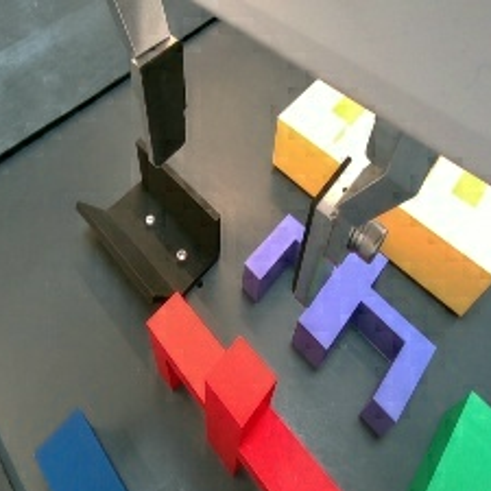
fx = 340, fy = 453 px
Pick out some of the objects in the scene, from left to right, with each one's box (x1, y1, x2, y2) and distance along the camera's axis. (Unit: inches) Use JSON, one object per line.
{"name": "black metal bracket", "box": [76, 140, 220, 301], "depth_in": 14.2}
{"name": "red block", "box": [146, 295, 225, 406], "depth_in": 9.4}
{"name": "red block", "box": [205, 338, 277, 474], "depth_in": 7.6}
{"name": "purple block", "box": [242, 214, 303, 301], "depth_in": 12.7}
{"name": "purple block", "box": [292, 255, 434, 436], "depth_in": 11.8}

